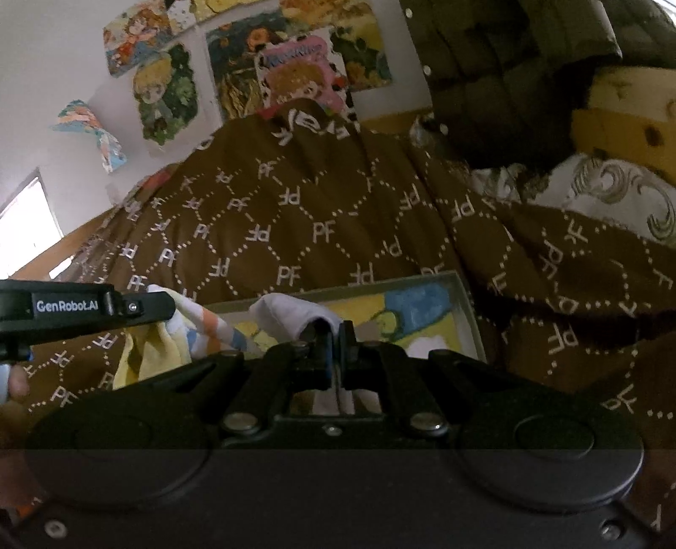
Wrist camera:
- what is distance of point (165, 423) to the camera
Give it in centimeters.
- The range from the camera to point (165, 423) is 5.3 cm.
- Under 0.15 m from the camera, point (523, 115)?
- No.
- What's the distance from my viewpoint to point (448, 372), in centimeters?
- Point (448, 372) sits 7.8 cm from the camera.
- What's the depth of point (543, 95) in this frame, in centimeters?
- The estimated depth of point (543, 95) from the camera is 32.3 cm.
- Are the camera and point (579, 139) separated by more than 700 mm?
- No.
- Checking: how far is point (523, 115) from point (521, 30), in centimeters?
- The real-world distance between point (523, 115) and point (521, 30) is approximately 14.4 cm.
